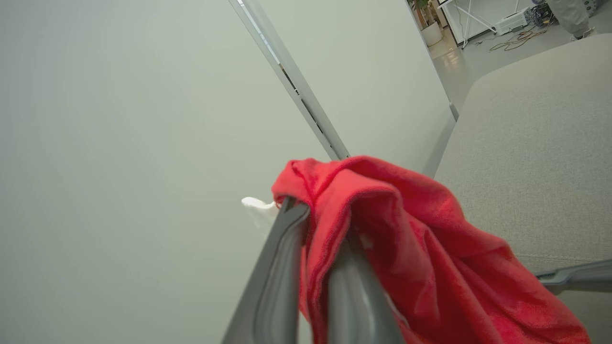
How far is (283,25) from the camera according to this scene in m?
0.640

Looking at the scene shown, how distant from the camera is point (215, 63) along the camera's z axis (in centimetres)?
51.1

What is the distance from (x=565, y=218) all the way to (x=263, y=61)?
0.693 meters

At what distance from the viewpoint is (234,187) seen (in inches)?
20.44

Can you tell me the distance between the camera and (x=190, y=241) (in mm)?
454

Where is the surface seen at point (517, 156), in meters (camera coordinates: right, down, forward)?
(0.512, -0.015, 0.552)

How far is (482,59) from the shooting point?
2.683 meters

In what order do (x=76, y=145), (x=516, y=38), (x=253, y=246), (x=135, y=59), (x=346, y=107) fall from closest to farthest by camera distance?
(x=76, y=145) < (x=135, y=59) < (x=253, y=246) < (x=346, y=107) < (x=516, y=38)

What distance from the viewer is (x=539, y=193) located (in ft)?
1.433

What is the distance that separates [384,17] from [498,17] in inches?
123.03

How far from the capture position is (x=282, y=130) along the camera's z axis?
62.4 centimetres

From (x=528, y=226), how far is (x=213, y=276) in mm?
615

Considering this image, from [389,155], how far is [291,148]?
455 mm

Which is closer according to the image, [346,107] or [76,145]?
[76,145]

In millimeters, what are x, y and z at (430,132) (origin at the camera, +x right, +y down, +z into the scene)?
(632, -158, 1189)

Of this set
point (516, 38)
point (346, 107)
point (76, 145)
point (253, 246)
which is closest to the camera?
point (76, 145)

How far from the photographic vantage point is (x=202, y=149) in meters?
0.480

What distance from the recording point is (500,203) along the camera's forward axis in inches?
18.78

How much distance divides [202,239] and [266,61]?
1.478 feet

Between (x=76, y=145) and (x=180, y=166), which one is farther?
(x=180, y=166)

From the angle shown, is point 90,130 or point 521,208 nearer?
point 90,130

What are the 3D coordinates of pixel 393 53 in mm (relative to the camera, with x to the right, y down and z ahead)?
(378, -481, 1018)

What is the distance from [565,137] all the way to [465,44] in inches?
149.26
